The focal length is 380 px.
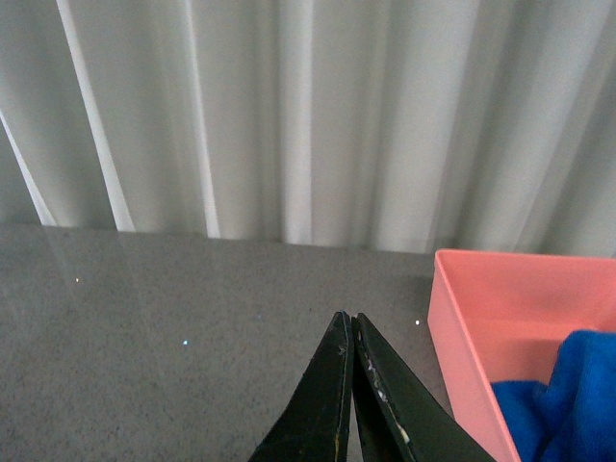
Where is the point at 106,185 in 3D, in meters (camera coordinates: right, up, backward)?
(-0.336, 0.084, -0.634)

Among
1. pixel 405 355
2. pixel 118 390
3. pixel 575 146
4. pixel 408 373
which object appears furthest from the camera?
pixel 575 146

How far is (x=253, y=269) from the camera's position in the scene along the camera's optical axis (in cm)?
59.7

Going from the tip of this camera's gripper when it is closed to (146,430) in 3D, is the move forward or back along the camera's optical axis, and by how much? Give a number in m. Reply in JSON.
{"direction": "forward", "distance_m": 0.269}

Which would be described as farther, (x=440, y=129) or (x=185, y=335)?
(x=440, y=129)

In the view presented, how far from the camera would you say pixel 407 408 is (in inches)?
2.60

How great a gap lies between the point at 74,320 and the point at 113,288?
0.070 meters

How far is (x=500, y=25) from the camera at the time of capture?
49.3cm

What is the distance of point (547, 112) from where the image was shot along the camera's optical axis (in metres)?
0.503

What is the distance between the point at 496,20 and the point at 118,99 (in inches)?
20.87

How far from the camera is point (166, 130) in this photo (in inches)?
24.38

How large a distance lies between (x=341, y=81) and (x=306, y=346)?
0.355m

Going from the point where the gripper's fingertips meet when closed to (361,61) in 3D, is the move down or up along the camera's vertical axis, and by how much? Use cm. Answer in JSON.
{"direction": "up", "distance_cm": 26.2}

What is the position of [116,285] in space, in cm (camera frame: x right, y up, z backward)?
(-27.8, -7.2, -55.5)

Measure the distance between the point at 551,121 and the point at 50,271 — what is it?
29.62 inches

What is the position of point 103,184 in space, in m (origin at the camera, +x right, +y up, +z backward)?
(-0.355, 0.089, -0.660)

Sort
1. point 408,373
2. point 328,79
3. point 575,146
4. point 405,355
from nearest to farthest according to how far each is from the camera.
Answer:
point 408,373 → point 405,355 → point 328,79 → point 575,146

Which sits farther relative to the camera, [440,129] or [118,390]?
[440,129]

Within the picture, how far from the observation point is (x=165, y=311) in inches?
20.14

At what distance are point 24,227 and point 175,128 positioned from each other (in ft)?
1.142

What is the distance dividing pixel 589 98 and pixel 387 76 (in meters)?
0.273

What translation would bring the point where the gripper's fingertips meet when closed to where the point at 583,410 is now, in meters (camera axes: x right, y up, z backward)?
(0.227, -0.127, -0.224)

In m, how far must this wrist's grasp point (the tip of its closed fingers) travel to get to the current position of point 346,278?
0.483

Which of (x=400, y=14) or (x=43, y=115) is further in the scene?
(x=43, y=115)

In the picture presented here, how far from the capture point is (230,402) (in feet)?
1.299

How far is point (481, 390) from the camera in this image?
0.305 meters

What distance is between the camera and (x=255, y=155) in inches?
24.43
